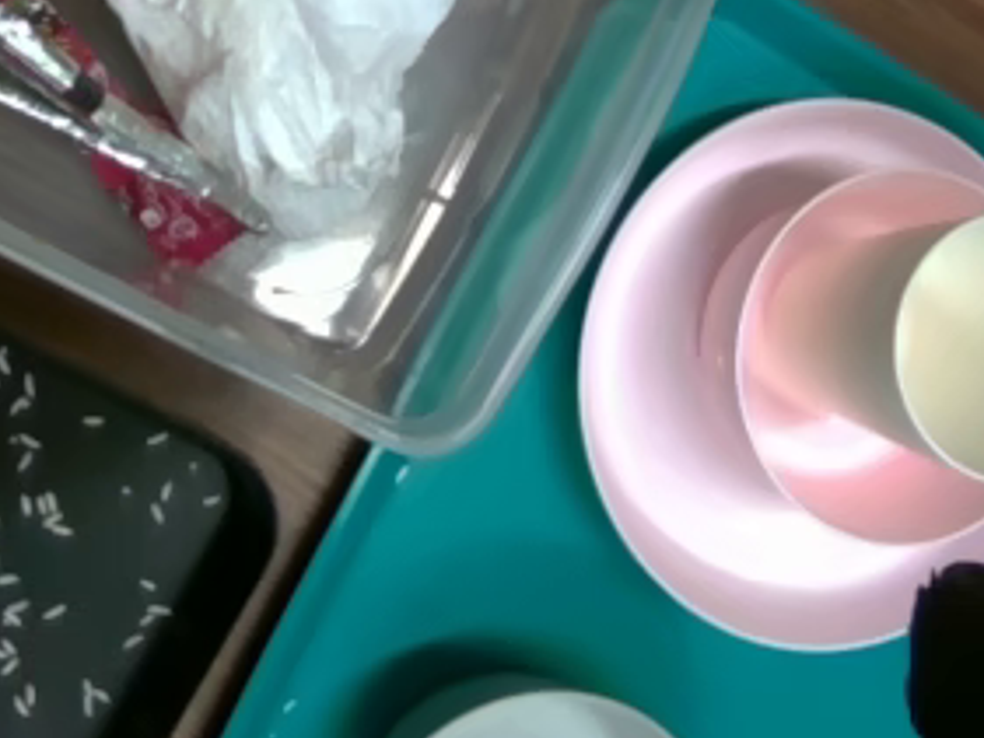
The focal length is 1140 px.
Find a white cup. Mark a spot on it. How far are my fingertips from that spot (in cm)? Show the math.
Where the fingertips would meet: pixel (366, 609), depth ~ 9.5 cm
White cup: pixel (950, 337), depth ~ 32.6 cm
Forward = object depth - fingertip depth = 32.6 - 9.5 = 23.1 cm
Right of the fingertips ~ 16.6 cm
Down from the fingertips ~ 0.4 cm
Distance = sqrt(forward**2 + right**2 + down**2) = sqrt(23.1**2 + 16.6**2 + 0.4**2) = 28.4 cm
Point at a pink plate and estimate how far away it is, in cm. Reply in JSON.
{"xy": [796, 585], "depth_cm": 39.4}
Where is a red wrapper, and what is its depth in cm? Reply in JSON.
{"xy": [187, 225], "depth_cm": 34.3}
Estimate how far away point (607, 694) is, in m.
0.39
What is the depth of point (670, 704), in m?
0.39
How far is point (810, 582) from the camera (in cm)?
39.6
